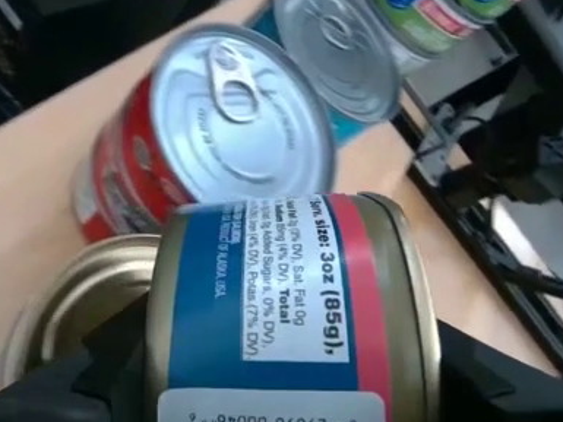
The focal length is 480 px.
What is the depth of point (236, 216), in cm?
9.3
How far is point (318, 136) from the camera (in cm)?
20.6
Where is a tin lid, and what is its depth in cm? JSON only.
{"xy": [240, 121], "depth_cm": 18.7}
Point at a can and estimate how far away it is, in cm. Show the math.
Pixel: (293, 349)
Edges: (146, 340), (437, 339)
Size in the image = sqrt((437 - 146)**2 + (340 - 339)**2) = 291 px
Actual size ~ 4.5 cm
Distance from the camera = focal length * actual size / size in the image = 480 * 4.5 / 291 = 7.4 cm
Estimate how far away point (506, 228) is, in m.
0.792
